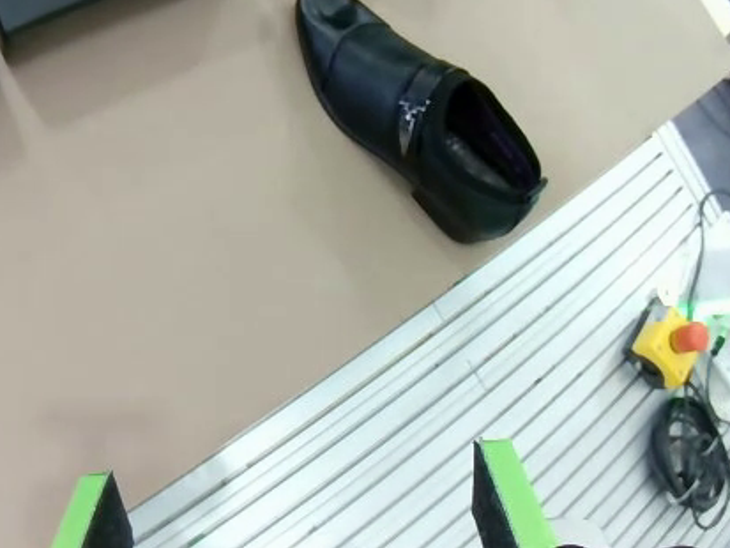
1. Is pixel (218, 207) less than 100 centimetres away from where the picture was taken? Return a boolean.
True
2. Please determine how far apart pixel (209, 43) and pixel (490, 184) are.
26.5 centimetres
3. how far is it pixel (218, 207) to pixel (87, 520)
39.8 centimetres
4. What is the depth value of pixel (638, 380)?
78.5 centimetres
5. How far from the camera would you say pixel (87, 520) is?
11.1 centimetres
